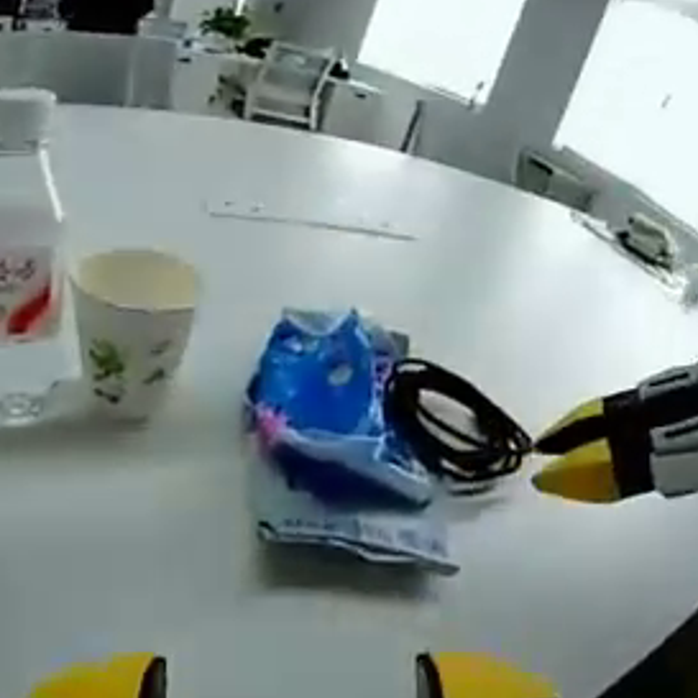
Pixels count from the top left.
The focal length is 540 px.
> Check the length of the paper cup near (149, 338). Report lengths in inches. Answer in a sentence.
Measured along its longest side, the paper cup near (149, 338) is about 3.8 in.
